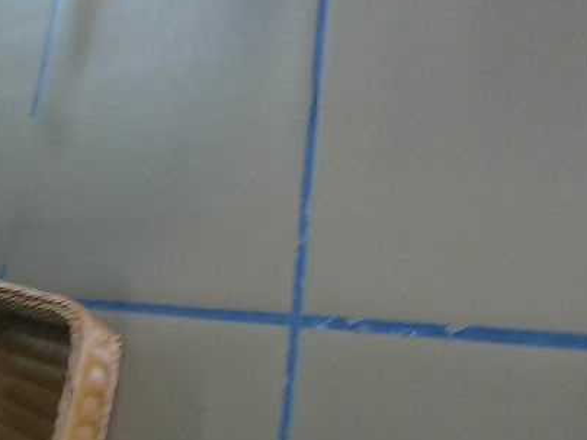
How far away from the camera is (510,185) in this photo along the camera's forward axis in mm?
446

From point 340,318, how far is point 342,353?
0.082 feet

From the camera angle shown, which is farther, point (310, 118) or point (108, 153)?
point (108, 153)

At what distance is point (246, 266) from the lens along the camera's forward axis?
56.5 centimetres

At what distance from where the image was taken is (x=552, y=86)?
1.445 feet

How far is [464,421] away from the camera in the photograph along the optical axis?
43.7 centimetres

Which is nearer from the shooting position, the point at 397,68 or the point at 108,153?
the point at 397,68

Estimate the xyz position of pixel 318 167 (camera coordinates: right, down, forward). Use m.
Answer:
(0.021, -0.042, 0.540)

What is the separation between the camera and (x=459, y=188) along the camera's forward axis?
1.532ft

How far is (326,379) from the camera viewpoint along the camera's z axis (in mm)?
501

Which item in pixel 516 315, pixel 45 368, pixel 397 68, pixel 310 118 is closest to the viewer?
pixel 516 315

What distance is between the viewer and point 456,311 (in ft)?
1.49

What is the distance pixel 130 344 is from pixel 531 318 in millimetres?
362

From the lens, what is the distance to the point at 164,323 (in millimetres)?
605

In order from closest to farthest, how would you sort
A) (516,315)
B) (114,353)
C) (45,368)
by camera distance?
(516,315), (114,353), (45,368)

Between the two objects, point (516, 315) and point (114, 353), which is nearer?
point (516, 315)

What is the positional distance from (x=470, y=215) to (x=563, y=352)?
0.347ft

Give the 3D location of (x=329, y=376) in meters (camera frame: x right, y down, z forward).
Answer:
(0.026, 0.114, 0.500)

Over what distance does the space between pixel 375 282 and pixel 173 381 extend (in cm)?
20.7

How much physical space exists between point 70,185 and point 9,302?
13.6 cm

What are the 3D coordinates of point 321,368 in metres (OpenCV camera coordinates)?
(0.021, 0.109, 0.505)

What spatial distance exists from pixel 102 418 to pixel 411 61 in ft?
1.33

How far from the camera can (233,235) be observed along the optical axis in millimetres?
580
